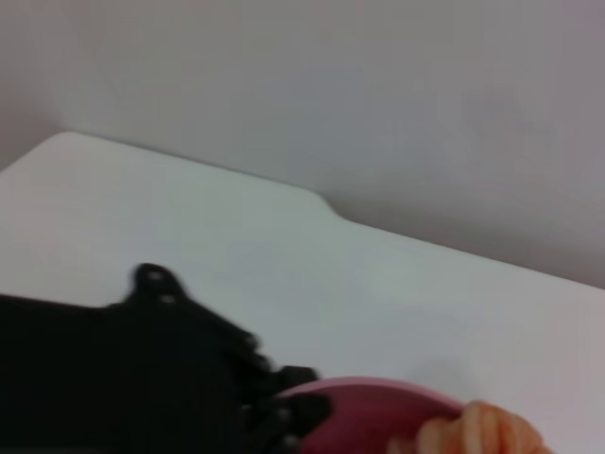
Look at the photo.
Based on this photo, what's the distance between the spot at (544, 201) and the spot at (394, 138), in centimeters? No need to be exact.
11 cm
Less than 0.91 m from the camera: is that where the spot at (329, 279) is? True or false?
true
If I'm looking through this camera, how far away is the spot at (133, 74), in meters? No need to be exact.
0.54 m
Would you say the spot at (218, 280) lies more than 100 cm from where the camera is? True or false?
false
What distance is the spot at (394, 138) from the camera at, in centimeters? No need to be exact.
42 cm
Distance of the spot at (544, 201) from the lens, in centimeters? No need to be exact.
39 cm
